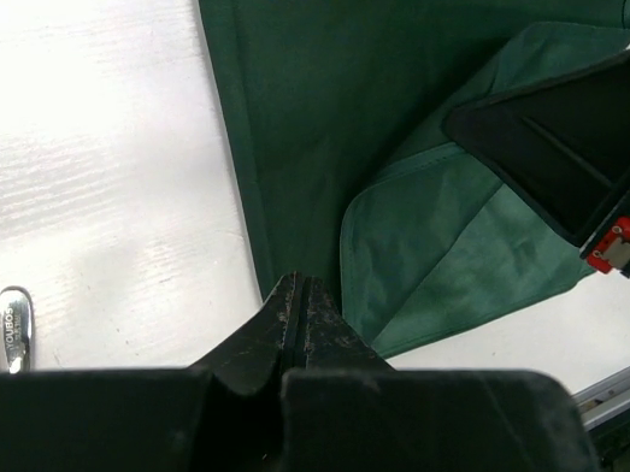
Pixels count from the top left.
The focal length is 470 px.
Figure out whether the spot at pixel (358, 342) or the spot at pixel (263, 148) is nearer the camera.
the spot at pixel (358, 342)
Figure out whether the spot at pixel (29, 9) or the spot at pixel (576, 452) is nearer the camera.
the spot at pixel (576, 452)
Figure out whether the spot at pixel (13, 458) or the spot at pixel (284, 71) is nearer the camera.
the spot at pixel (13, 458)
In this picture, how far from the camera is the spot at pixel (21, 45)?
0.192 m
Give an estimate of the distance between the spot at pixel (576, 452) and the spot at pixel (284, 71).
0.220 m
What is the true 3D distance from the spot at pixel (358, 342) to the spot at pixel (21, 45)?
0.190 m
